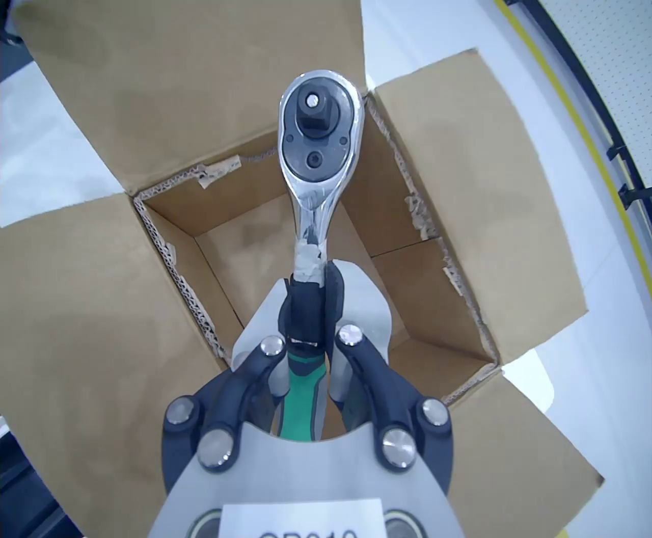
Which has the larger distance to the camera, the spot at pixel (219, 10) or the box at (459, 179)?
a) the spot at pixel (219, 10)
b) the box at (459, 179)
b
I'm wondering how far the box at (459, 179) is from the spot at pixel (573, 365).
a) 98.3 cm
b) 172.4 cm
b
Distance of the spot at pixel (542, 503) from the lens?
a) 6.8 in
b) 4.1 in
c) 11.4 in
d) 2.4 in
a
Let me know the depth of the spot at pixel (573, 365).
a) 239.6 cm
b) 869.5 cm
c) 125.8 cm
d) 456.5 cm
c
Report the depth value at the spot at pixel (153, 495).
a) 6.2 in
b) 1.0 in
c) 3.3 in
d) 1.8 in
a
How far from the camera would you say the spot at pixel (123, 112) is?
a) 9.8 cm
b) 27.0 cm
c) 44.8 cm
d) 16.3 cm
d
